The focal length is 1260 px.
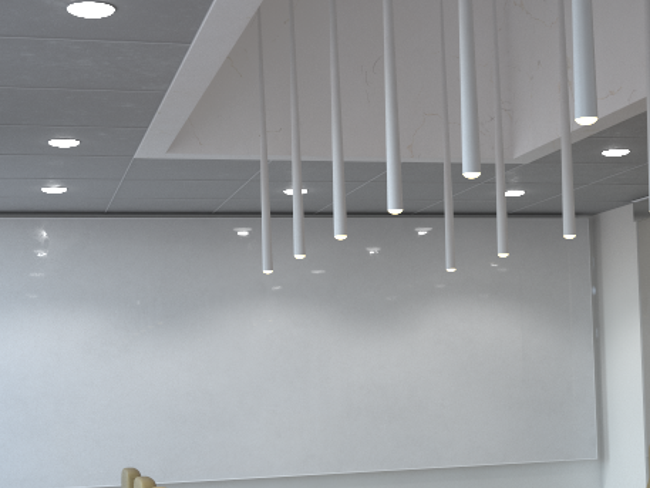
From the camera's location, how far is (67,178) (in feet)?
32.5

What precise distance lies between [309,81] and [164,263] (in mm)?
3242

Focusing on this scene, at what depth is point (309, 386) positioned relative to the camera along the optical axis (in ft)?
39.5

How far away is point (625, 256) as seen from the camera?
12438 millimetres

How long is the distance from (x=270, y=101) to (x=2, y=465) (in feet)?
14.6

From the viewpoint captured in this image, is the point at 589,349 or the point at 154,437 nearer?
the point at 154,437

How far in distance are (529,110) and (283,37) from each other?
1.85 meters

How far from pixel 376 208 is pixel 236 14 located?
654cm

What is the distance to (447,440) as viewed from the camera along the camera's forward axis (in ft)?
40.3

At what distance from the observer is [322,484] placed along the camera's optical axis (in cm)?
1216

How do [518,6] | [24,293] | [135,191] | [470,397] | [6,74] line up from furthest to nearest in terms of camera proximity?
[470,397]
[24,293]
[135,191]
[518,6]
[6,74]

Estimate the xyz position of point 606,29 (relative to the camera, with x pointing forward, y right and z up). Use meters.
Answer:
(8.06, 1.78, 1.35)

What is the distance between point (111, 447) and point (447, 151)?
4.51m

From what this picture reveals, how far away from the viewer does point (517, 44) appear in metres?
9.48

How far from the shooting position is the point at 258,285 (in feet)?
39.4

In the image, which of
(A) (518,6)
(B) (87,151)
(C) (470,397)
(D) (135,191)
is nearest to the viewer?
(B) (87,151)

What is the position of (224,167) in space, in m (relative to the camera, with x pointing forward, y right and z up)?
(9.61, -0.76, 0.57)

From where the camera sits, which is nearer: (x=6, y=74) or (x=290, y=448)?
(x=6, y=74)

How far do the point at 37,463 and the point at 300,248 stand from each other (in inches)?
189

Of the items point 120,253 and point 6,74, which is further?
point 120,253

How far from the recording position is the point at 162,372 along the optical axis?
11.7 metres

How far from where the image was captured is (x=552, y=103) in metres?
8.86

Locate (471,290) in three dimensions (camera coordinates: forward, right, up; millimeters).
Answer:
(12532, 1460, -468)
